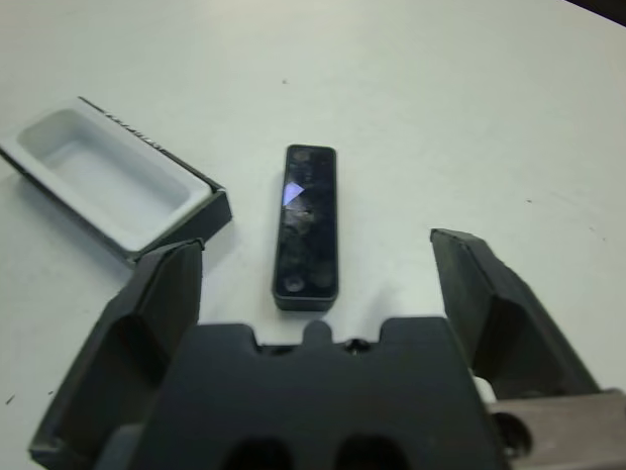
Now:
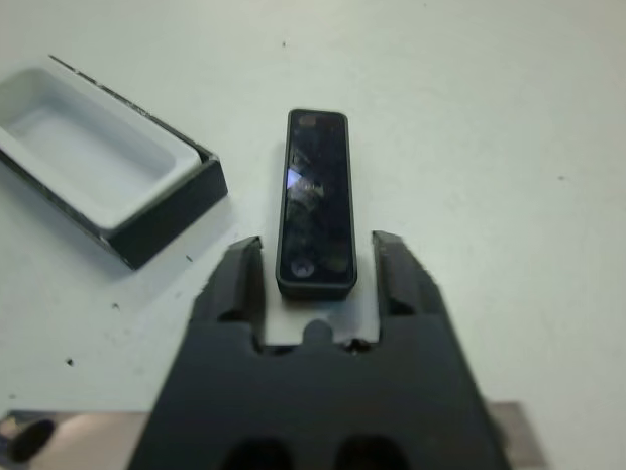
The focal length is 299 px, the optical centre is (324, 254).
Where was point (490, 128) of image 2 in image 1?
[466, 157]
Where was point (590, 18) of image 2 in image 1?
[571, 46]
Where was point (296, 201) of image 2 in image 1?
[290, 226]
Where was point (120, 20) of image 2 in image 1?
[138, 59]
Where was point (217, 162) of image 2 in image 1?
[224, 193]
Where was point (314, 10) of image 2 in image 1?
[311, 48]
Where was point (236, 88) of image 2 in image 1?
[241, 123]
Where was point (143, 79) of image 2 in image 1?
[160, 115]
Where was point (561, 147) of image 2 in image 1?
[531, 173]
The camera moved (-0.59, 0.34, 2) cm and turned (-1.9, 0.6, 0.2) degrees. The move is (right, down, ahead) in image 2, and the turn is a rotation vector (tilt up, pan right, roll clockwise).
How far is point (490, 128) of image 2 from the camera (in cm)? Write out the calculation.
Match in image 1: (466, 157)
Lens distortion: small
Without the rotation = (466, 157) rotated by (1.9, -0.6, -0.2) degrees = (463, 146)
Disparity in x = 463 − 490 = -27 px
Pixels from centre = 463 − 324 = 139 px
Depth = (focal length × move right − pixels from centre × move ahead) / disparity = (299 × (-0.59) − 139 × 2) / (-27) = (-176.41 − 278) / (-27) = -454.41 / (-27) = 16.8 cm
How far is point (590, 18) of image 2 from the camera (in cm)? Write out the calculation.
Match in image 1: (571, 46)
Lens distortion: too large to triangulate
Depth ≈ 27.8 cm
